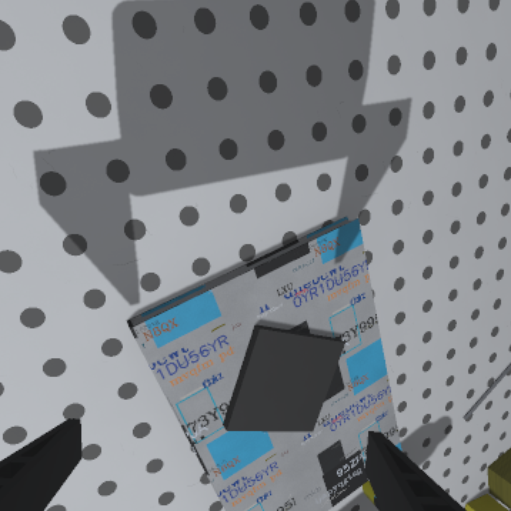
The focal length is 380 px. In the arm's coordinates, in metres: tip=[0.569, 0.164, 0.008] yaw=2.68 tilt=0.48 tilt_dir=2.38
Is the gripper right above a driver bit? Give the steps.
Driver bit: pixel (491, 387)
Where the gripper would land: (170, 348)
Gap right in the image: about 0.330 m
Gap up in the image: about -0.107 m
Image right, in the arm's axes = (cos(yaw), sin(yaw)) = (cos(2.68), sin(2.68)) = (-0.895, 0.445)
Image up, in the arm's axes = (-sin(yaw), cos(yaw)) = (-0.445, -0.895)
Move = gap right * image right + gap up * image up = 0.330 * (-0.895, 0.445) + (-0.107) * (-0.445, -0.895) = (-0.248, 0.243) m
Target = tip + move = (0.569, 0.164) + (-0.248, 0.243) = (0.321, 0.407) m
Distance to move = sqrt((-0.248)^2 + 0.243^2) = 0.347 m
Lined up (within 0.02 m)? 0.347 >= 0.02, so no
